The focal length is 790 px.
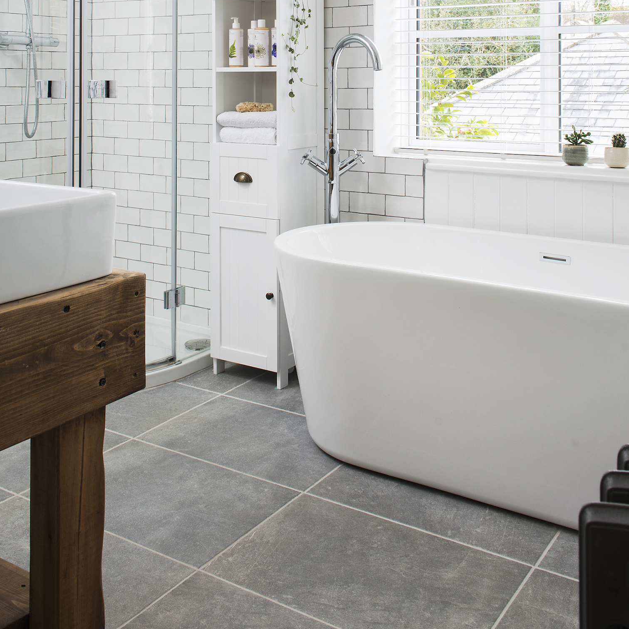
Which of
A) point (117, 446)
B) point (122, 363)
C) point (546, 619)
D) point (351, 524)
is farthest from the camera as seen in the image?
point (117, 446)

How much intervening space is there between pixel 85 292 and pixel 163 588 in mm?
1091

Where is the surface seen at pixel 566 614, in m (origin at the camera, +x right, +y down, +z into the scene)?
(0.63, 0.74, 2.00)

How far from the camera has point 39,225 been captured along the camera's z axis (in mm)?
1260

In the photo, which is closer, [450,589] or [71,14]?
[450,589]

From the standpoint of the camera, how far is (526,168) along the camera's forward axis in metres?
3.27

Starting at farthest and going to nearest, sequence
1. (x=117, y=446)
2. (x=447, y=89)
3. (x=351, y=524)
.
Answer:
1. (x=447, y=89)
2. (x=117, y=446)
3. (x=351, y=524)

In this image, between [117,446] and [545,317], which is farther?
[117,446]

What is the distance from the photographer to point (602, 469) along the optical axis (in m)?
2.25

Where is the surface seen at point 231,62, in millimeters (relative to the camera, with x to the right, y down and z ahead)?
(-365, -1112, 3464)

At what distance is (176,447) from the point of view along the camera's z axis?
116 inches

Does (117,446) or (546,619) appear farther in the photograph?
(117,446)

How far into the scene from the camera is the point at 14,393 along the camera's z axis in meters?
1.22

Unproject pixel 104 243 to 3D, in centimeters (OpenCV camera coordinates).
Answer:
(-37, -13, 141)

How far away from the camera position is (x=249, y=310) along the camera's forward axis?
358cm

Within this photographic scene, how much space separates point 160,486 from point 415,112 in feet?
6.81

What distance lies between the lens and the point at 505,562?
7.33 feet

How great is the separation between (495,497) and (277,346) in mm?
1309

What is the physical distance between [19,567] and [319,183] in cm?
245

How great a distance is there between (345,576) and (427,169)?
74.4 inches

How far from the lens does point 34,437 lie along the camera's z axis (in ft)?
4.50

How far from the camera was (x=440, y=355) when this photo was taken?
96.3 inches

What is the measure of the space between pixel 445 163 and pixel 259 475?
5.17ft
